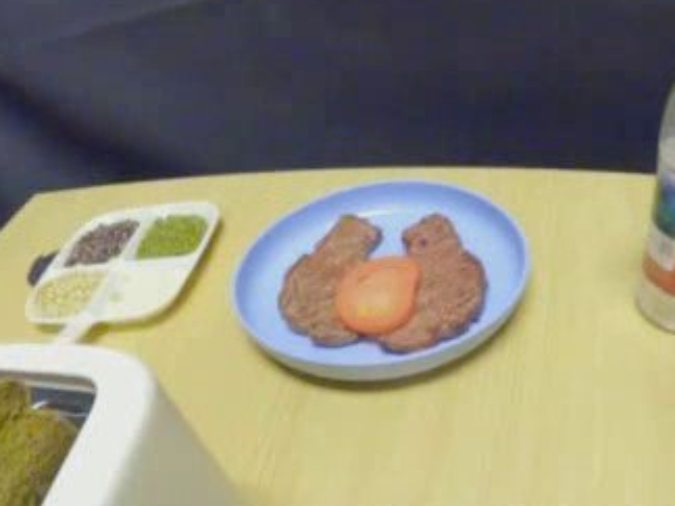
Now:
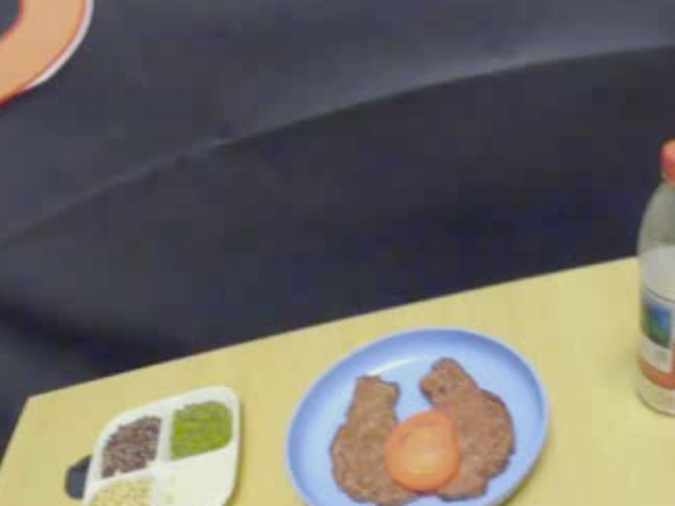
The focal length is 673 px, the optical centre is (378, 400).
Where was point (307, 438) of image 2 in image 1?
[266, 259]
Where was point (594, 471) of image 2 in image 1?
[557, 362]
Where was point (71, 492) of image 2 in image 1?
[30, 278]
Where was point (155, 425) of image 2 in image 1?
[131, 228]
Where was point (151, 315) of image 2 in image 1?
[173, 143]
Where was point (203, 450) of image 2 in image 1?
[165, 256]
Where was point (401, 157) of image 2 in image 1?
[464, 28]
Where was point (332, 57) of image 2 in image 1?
out of view
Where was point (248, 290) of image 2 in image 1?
[276, 135]
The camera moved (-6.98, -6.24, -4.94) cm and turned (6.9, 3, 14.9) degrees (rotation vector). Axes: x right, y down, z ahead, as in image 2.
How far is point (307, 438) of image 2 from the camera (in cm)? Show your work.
In image 1: (266, 259)
Lens distortion: too large to triangulate
Depth ≈ 53.3 cm
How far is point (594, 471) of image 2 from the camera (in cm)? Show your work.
In image 1: (557, 362)
Lens distortion: too large to triangulate
Depth ≈ 46.4 cm
